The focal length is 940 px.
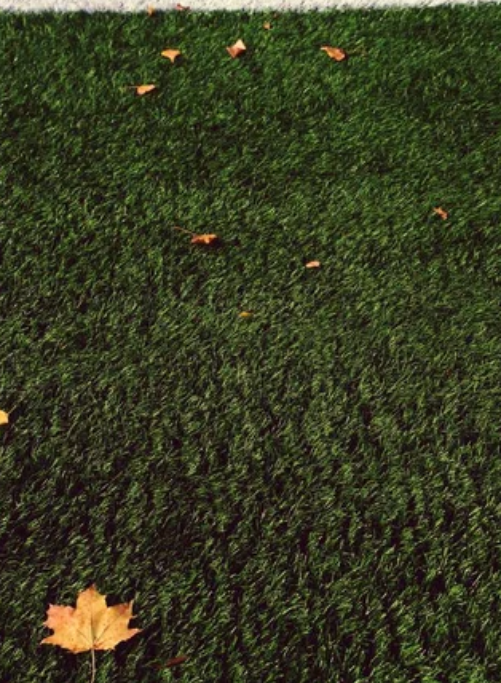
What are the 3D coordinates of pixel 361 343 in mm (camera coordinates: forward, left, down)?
(2353, -278, 6)

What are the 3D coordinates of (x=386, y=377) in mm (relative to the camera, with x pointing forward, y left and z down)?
(2288, -332, 87)

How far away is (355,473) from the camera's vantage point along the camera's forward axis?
6.90ft

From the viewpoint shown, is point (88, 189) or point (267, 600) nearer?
point (267, 600)

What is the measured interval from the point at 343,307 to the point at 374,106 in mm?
916

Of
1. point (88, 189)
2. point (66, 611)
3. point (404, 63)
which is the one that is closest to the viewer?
point (66, 611)

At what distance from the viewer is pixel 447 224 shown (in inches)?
105

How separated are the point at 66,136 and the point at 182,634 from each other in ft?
5.36

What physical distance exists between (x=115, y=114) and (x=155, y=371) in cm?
107

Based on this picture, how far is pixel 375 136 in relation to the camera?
292cm

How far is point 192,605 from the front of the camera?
188 centimetres

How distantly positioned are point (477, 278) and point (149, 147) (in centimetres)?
106

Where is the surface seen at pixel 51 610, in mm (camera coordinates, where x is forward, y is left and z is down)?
(1855, 389, 526)

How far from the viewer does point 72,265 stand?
249 centimetres

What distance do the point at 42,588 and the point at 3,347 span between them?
0.65 meters

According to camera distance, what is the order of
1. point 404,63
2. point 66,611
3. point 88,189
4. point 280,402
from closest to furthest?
point 66,611 < point 280,402 < point 88,189 < point 404,63

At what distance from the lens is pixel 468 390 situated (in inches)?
89.6

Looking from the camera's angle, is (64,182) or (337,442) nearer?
(337,442)

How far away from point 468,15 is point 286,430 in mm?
2007

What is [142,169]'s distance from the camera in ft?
9.08

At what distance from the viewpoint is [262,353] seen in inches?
91.3

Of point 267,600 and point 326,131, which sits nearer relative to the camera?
point 267,600

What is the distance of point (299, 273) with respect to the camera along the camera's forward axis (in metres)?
2.51
